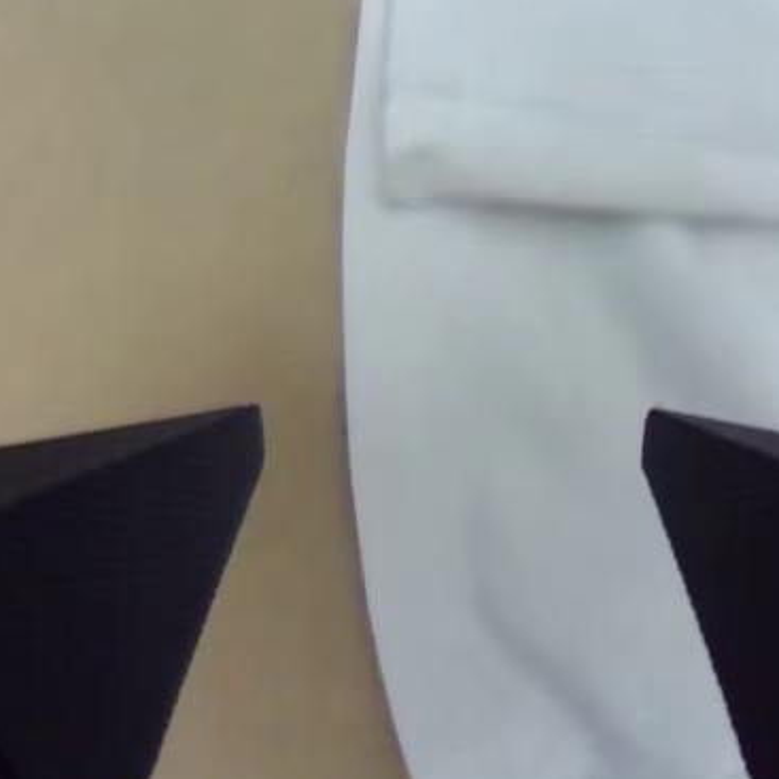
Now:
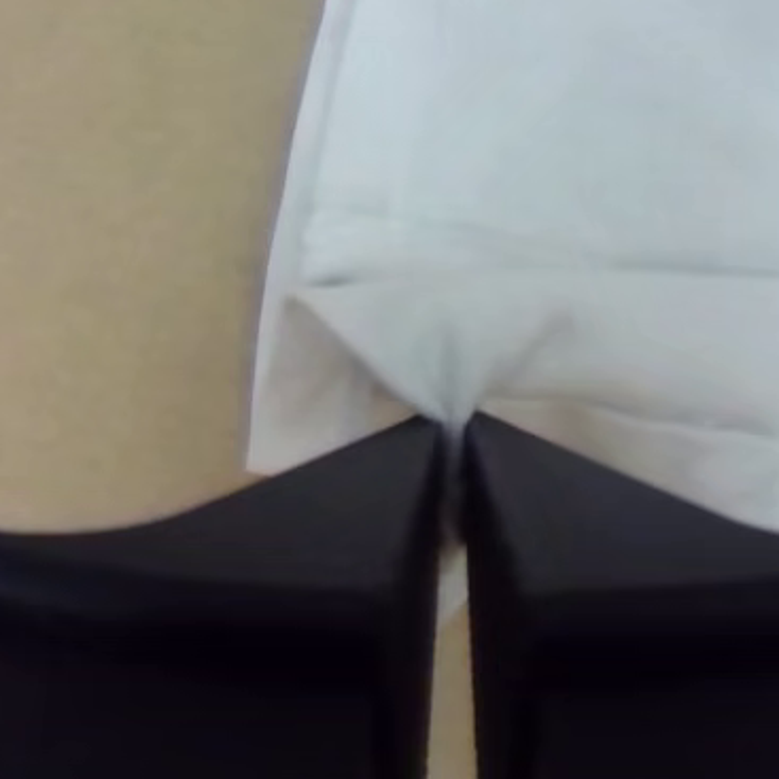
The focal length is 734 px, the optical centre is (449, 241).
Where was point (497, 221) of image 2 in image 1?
[565, 125]
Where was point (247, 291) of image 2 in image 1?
[318, 217]
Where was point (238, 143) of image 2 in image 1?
[293, 70]
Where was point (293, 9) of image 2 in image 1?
out of view
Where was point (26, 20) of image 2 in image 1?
out of view
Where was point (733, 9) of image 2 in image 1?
out of view
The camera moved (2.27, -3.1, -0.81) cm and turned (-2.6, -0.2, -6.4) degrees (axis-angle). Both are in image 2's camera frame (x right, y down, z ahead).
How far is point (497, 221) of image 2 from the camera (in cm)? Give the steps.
Match in image 1: (565, 125)
Lens distortion: small
Corrected for the turn = (565, 125) rotated by (2.6, 0.2, 6.4) degrees = (583, 105)
Disparity in y = 105 - 221 = -116 px
Pixels from centre = 105 - 241 = -136 px
Depth = (focal length * move down - pixels from centre * move ahead) / disparity = (734 * (-3.1) - (-136) * (-0.81)) / (-116) = (-2275.4 - 110.16) / (-116) = -2385.56 / (-116) = 20.6 cm
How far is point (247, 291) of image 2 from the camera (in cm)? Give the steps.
Match in image 1: (318, 217)
Lens distortion: small
Corrected for the turn = (318, 217) rotated by (2.6, 0.2, 6.4) degrees = (326, 169)
Disparity in y = 169 - 291 = -122 px
Pixels from centre = 169 - 241 = -72 px
Depth = (focal length * move down - pixels from centre * move ahead) / disparity = (734 * (-3.1) - (-72) * (-0.81)) / (-122) = (-2275.4 - 58.32) / (-122) = -2333.72 / (-122) = 19.1 cm
